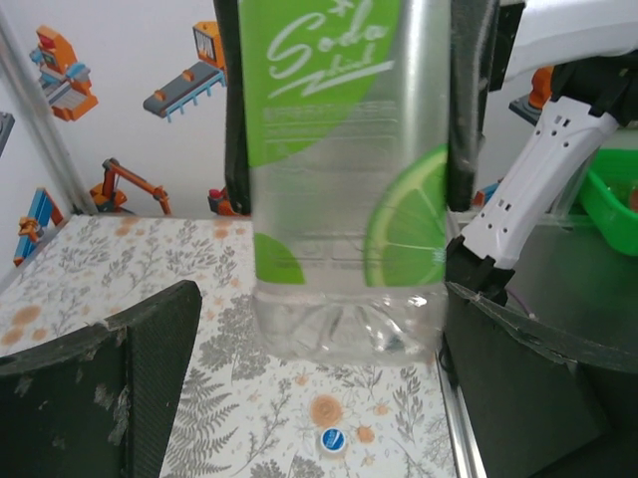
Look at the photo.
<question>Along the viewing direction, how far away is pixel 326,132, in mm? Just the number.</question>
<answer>92</answer>
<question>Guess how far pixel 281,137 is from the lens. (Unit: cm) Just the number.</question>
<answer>9.4</answer>
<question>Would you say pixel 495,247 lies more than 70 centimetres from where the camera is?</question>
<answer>No.</answer>
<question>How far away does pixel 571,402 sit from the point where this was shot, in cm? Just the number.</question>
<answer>7.1</answer>
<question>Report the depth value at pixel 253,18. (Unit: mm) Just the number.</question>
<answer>92</answer>
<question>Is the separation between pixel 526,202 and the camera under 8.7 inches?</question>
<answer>No.</answer>
